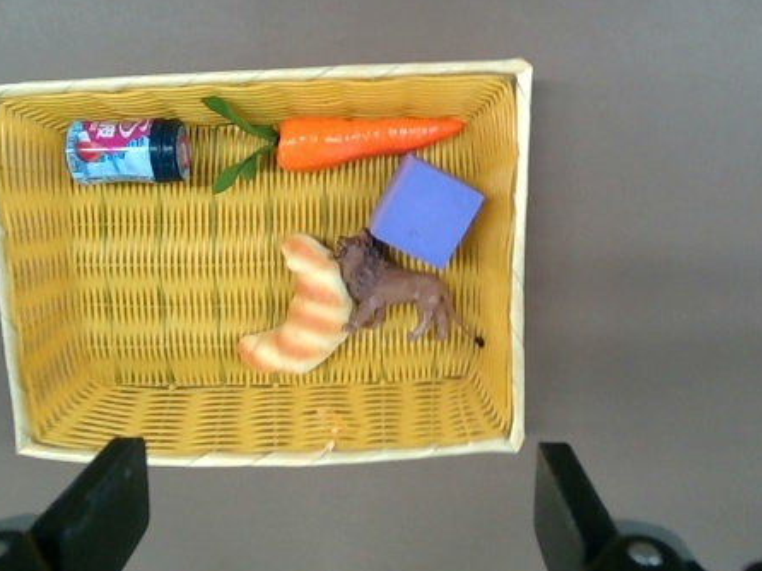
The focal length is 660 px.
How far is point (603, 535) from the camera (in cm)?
11.3
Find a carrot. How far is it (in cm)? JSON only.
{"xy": [310, 144], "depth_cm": 49.3}
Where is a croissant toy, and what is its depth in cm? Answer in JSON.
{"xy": [310, 334], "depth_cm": 51.3}
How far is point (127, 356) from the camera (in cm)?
55.1
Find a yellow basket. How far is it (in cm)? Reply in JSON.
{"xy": [132, 286], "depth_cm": 54.0}
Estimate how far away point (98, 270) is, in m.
0.538
